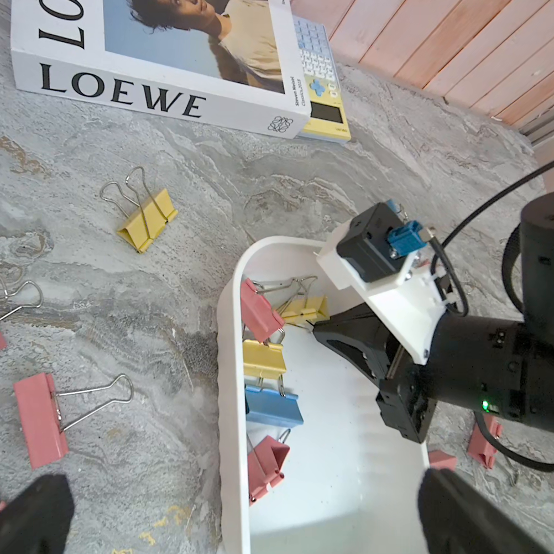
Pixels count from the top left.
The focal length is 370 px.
Q1. Filling the blank in 'the pink clip at [260, 315] is to the ___ of the yellow binder clip at [145, 223]', which word makes it false, left or right?
(1) left
(2) right
A1. (1) left

Q2. Does the yellow binder clip at [145, 223] sit sideways between the pink clip at [260, 315] and the image's left edge?
(1) no
(2) yes
A2. (2) yes

